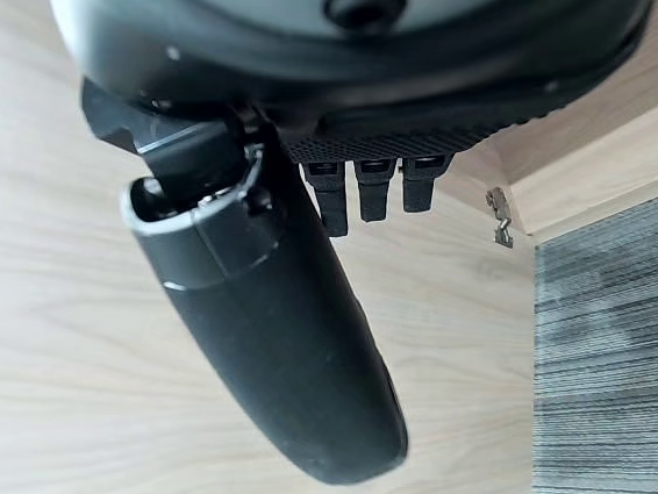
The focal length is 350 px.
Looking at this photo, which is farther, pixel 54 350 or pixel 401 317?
pixel 401 317

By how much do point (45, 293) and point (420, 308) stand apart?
364 millimetres

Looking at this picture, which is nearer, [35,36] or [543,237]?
[35,36]

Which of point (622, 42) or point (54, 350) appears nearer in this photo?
point (622, 42)

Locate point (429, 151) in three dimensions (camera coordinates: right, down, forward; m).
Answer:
(0.023, -0.022, 0.081)

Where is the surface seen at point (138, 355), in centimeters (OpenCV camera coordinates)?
(-14.1, 8.0, 25.9)

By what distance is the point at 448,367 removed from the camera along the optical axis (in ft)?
1.486

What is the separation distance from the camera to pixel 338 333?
7.1 cm

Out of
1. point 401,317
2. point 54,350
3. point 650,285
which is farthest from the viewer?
point 650,285

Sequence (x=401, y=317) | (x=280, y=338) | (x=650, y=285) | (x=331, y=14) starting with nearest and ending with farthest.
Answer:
(x=331, y=14)
(x=280, y=338)
(x=401, y=317)
(x=650, y=285)

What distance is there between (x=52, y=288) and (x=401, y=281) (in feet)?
1.080

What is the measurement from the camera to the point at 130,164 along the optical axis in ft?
0.886

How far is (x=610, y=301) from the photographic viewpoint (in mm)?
555

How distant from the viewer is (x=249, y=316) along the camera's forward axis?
6.4 centimetres

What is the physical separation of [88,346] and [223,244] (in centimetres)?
24.7

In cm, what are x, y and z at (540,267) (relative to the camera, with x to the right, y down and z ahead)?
(37.1, 3.7, 62.5)

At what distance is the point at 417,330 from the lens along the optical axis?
1.401ft

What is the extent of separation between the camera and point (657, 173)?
51.8cm

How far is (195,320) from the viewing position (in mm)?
65

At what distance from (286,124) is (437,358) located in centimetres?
43.8

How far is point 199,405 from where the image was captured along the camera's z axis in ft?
0.920

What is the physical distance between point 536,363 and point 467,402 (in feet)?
0.709

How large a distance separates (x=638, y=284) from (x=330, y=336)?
664 millimetres
